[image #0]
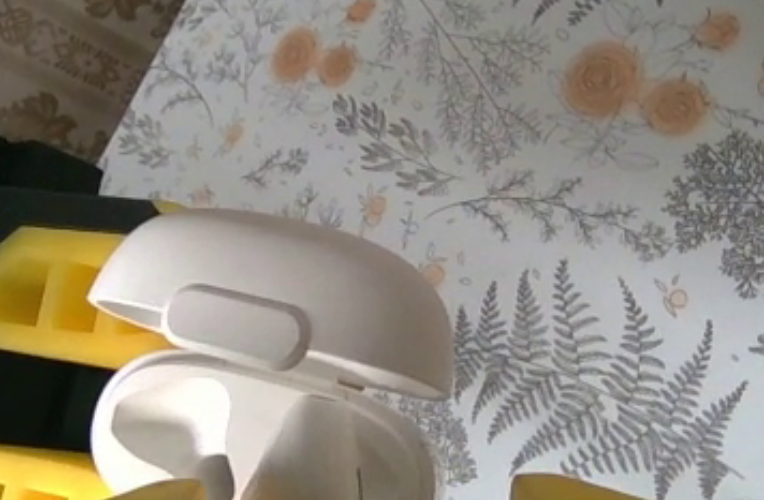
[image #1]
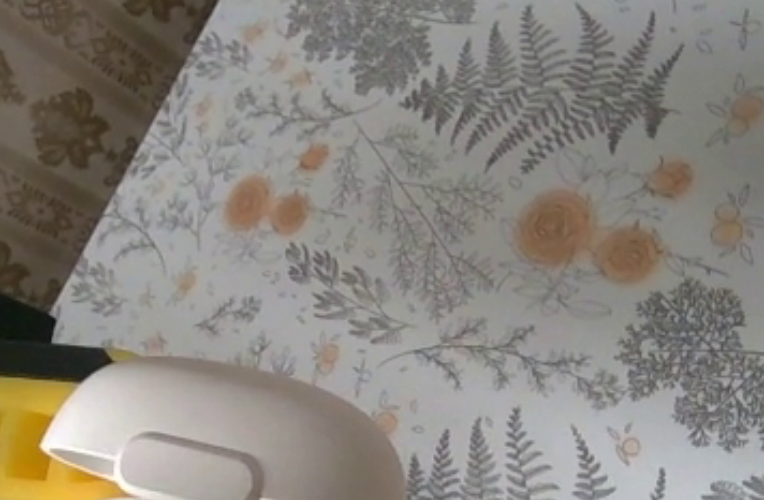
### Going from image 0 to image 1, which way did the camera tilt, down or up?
up

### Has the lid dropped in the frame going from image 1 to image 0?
no

